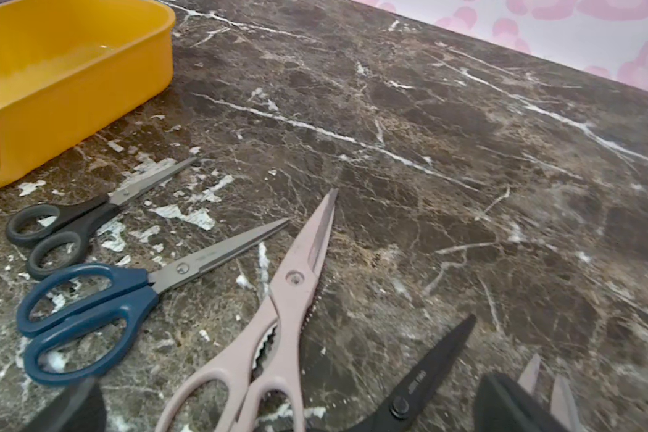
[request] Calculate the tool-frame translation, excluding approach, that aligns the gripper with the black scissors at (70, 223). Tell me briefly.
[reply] It's 0.145 meters left and 0.069 meters down.
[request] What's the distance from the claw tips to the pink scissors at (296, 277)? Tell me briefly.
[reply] That's about 0.161 meters.
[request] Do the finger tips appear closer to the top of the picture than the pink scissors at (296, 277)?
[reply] No.
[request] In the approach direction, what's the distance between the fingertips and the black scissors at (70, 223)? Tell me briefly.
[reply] About 0.171 meters, forward only.
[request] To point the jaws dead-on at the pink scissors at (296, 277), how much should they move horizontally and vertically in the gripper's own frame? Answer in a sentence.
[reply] It's 0.007 meters right and 0.083 meters down in the gripper's frame.
